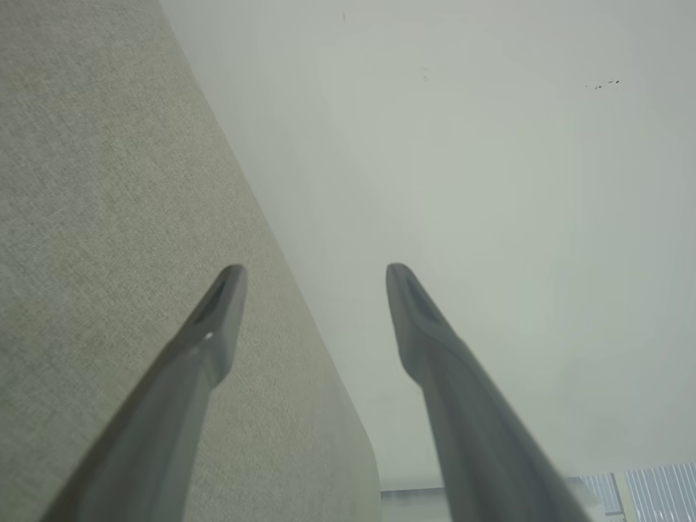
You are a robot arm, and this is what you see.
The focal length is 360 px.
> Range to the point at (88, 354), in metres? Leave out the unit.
0.163
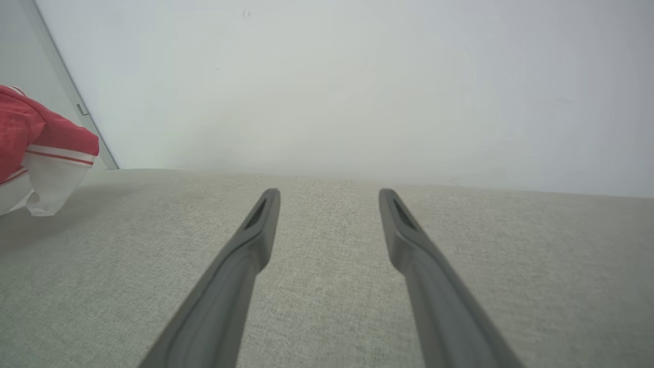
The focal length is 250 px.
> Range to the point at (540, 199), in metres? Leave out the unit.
0.277
